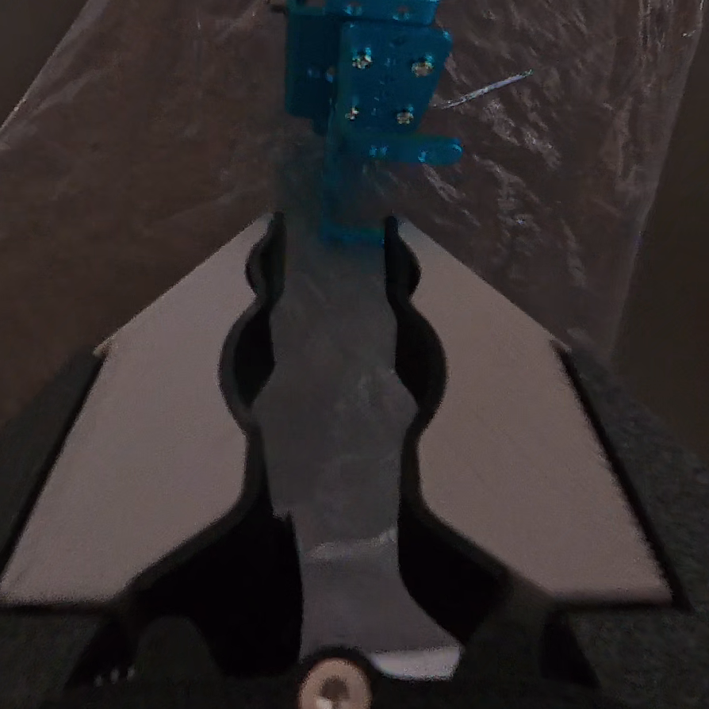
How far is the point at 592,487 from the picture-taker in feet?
0.252

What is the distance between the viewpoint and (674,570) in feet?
0.226

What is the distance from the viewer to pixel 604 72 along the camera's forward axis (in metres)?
0.196

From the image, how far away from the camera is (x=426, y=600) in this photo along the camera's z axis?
0.081m

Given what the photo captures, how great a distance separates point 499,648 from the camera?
0.204ft

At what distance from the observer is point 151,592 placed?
6.6 centimetres
